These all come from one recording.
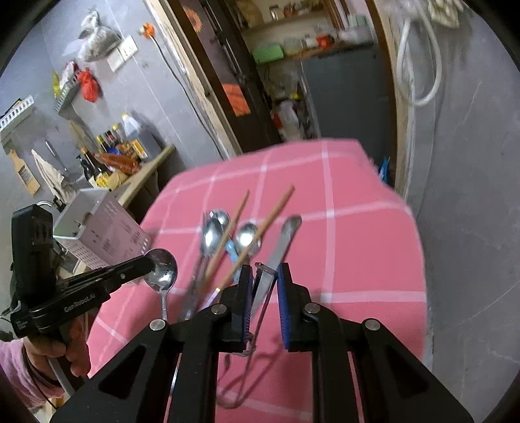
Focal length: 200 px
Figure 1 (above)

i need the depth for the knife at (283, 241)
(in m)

0.224 metres from the camera.

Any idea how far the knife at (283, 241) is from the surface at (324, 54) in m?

Best guess: 0.934 metres.

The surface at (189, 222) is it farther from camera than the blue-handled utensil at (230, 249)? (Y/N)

Y.

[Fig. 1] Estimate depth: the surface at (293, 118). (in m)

Approximately 1.400 metres.

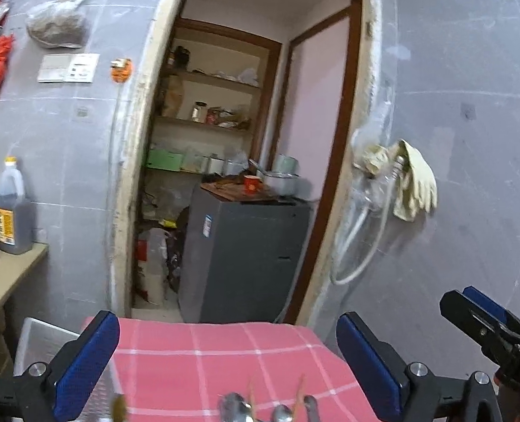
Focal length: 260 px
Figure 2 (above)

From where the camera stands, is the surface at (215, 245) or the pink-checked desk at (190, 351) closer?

The pink-checked desk at (190, 351) is closer to the camera.

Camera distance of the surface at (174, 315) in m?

It's about 1.535 metres away.

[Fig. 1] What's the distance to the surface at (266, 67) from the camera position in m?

1.456 metres from the camera.

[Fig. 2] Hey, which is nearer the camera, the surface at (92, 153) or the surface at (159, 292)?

Going with the surface at (92, 153).

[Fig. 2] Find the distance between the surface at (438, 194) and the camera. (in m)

0.662 metres.

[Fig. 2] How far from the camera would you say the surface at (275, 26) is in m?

Looks like 1.777 metres.

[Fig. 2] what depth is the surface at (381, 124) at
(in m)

Estimated at 0.805 metres.

